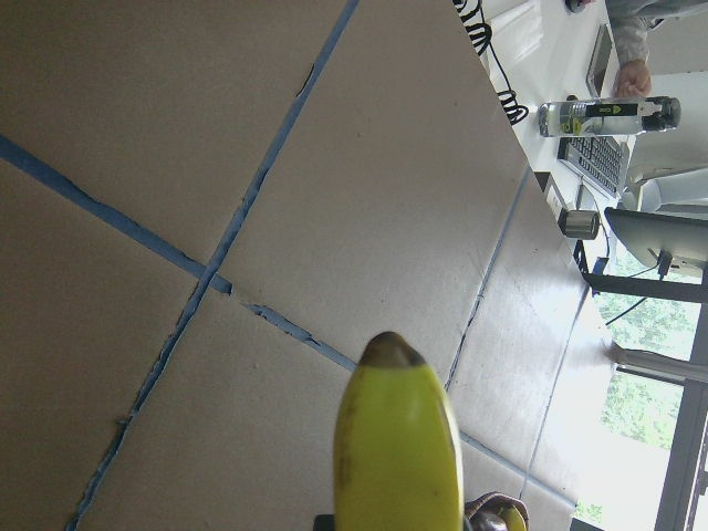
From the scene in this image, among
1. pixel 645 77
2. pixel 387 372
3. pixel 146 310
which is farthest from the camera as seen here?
pixel 645 77

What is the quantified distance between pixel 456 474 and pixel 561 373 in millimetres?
969

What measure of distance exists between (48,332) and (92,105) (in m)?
0.13

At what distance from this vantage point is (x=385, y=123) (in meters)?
0.50

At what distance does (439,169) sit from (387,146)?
10.0cm

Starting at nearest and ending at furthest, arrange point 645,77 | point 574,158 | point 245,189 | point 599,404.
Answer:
point 245,189 < point 574,158 < point 599,404 < point 645,77

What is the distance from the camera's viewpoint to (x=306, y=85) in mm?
418

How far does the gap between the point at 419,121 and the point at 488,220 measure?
20.5 centimetres

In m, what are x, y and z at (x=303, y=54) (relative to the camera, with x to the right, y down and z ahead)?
(-0.041, -0.171, 0.411)

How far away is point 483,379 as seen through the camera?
738 millimetres

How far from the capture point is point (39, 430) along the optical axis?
0.30 metres

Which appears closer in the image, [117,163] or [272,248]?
[117,163]

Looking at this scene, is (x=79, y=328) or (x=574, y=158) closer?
(x=79, y=328)

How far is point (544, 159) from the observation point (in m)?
1.05

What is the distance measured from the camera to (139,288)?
1.091 feet

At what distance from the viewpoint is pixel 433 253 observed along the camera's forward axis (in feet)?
1.95

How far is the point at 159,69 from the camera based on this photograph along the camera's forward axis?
1.065ft

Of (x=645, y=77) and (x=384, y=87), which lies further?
(x=645, y=77)

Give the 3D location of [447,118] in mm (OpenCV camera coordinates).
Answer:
(105, -169, 582)

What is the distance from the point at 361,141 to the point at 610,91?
1.13 m

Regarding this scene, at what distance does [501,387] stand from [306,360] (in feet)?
1.44

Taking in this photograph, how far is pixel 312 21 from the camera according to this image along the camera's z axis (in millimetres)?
414

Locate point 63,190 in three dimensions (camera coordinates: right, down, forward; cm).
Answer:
(-16.5, -4.4, 29.1)
